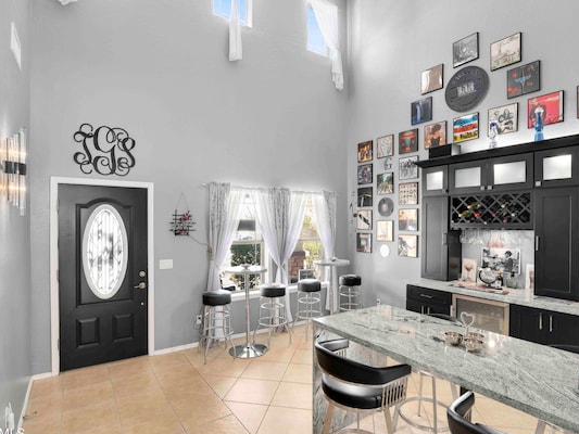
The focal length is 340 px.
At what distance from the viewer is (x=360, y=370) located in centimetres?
192

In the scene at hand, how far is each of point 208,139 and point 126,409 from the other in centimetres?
346

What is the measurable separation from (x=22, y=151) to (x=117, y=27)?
227cm

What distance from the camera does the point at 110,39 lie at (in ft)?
14.0

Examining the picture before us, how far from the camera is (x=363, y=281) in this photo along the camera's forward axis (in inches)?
239

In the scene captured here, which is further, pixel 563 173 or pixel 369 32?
pixel 369 32

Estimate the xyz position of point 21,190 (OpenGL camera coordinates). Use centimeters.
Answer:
(-233, 23, -296)

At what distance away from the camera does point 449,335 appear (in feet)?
6.77

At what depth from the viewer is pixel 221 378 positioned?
377 cm

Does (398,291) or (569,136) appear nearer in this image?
(569,136)

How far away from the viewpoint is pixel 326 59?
20.4 feet

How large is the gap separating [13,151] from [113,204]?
1729 millimetres

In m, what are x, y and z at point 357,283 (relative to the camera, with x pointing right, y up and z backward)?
(1.13, -1.10, -5.45)

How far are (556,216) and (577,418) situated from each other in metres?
2.88

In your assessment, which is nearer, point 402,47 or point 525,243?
point 525,243

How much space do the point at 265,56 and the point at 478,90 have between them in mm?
3221

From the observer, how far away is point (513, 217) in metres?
3.85

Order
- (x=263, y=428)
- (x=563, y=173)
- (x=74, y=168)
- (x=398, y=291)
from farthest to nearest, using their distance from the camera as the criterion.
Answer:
1. (x=398, y=291)
2. (x=74, y=168)
3. (x=563, y=173)
4. (x=263, y=428)

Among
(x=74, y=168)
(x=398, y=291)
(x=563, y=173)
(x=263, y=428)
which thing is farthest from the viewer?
(x=398, y=291)

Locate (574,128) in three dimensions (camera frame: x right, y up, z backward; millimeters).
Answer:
(3075, 953, -3588)

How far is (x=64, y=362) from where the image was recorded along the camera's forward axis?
3.90 metres

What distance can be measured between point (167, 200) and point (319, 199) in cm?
264

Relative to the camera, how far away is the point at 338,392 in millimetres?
2098
